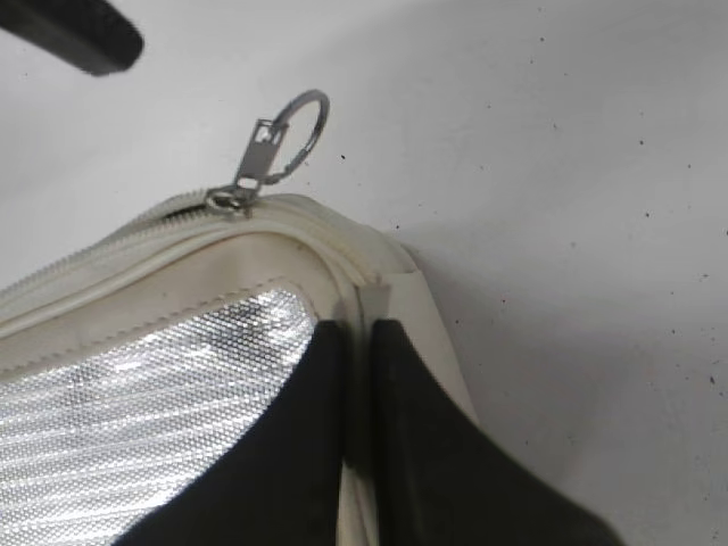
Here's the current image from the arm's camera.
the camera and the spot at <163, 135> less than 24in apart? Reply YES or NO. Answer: YES
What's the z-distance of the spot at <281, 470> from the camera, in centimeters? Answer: 6.9cm
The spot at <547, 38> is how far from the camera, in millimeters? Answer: 241mm
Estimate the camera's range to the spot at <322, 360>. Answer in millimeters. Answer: 99mm
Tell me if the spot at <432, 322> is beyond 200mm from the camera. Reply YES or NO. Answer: YES
